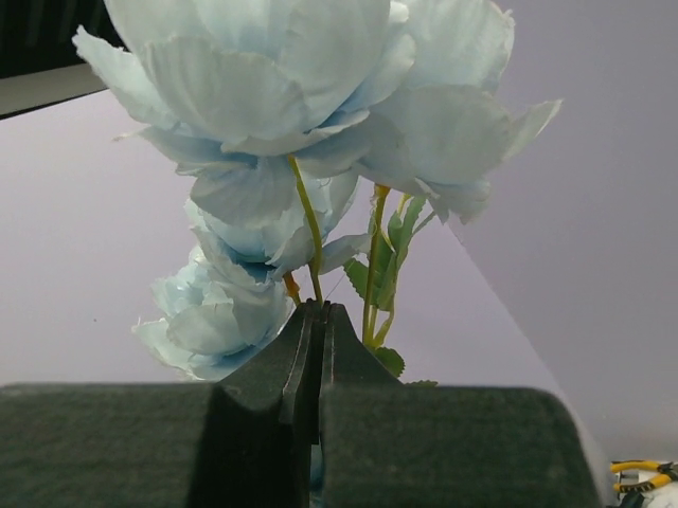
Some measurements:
Query: Please tell me the depth of the surface at 114,196 as seen from the camera.
Result: 376 millimetres
Query: How far back from the lens is the surface at 162,410?
Result: 32 millimetres
Query: what is distance of the surface at 621,163 to the camera
Result: 527 millimetres
Query: What is the distance between the camera and the surface at 493,290?
Result: 729 millimetres
Query: Who's closer to the camera, the surface at 87,279 or the surface at 465,307?
Result: the surface at 87,279
